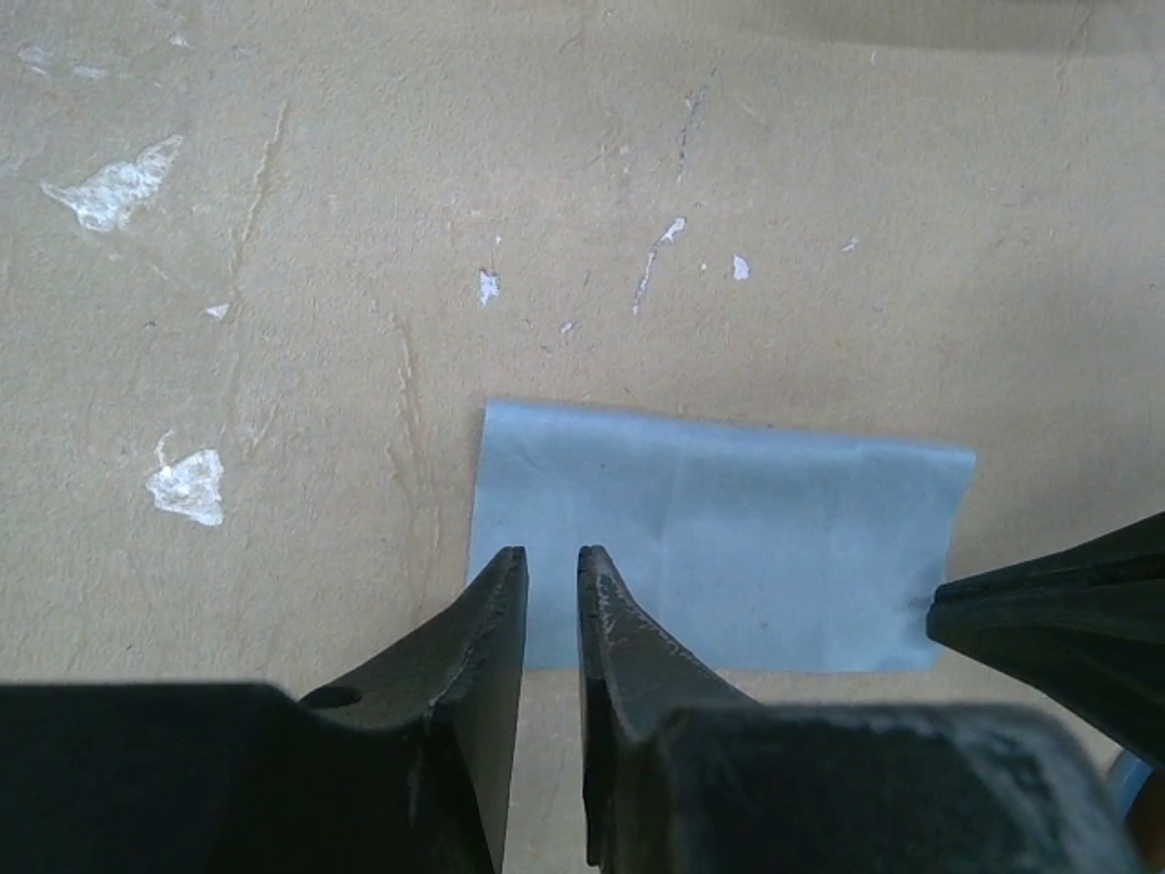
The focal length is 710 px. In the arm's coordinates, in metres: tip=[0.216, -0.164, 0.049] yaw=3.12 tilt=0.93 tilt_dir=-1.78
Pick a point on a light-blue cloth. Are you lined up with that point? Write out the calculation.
Light-blue cloth: at (787, 550)
Going straight down, the gripper lands at: (525, 550)
Offset right in the image: about 0.074 m
Offset up in the image: about -0.001 m
Image right, in the arm's axes = (cos(yaw), sin(yaw)) = (cos(3.12), sin(3.12)) = (-1.000, 0.022)
Image up, in the arm's axes = (-sin(yaw), cos(yaw)) = (-0.022, -1.000)
Move = offset right * image right + offset up * image up = 0.074 * (-1.000, 0.022) + (-0.001) * (-0.022, -1.000) = (-0.074, 0.003) m
Target = tip + move = (0.216, -0.164) + (-0.074, 0.003) = (0.142, -0.161) m
Distance to move = sqrt((-0.074)^2 + 0.003^2) = 0.074 m
Lined up (within 0.02 m)? 0.074 >= 0.02, so no
